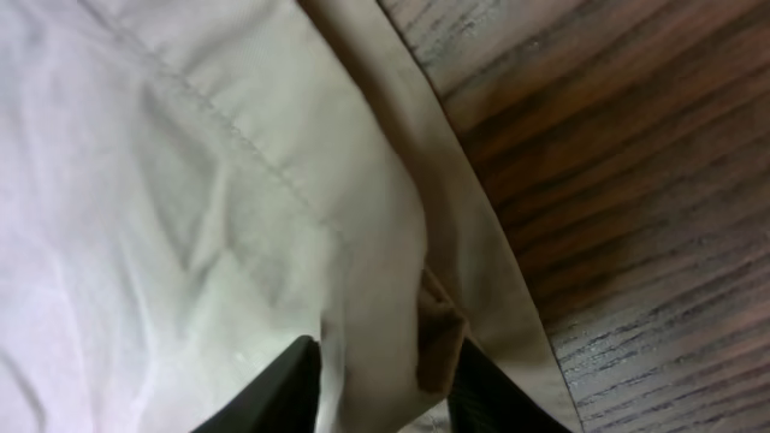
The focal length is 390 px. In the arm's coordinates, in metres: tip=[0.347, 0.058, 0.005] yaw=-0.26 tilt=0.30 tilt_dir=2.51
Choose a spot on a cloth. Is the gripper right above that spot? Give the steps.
Cloth: pixel (214, 230)
Going straight down, the gripper lands at: (384, 349)
Error right in the image ≈ -0.047 m
Error up in the image ≈ 0.026 m
Image right, in the arm's axes = (cos(yaw), sin(yaw)) = (cos(-0.26), sin(-0.26)) = (0.966, -0.257)
Image up, in the arm's axes = (-sin(yaw), cos(yaw)) = (0.257, 0.966)
Move = error right × image right + error up × image up = -0.047 × (0.966, -0.257) + 0.026 × (0.257, 0.966) = (-0.039, 0.037) m
New position = tip + move = (0.347, 0.058) + (-0.039, 0.037) = (0.308, 0.095) m
Length of the move = √((-0.039)² + 0.037²) = 0.054 m
Lined up (within 0.02 m)? 0.054 ≥ 0.02, so no
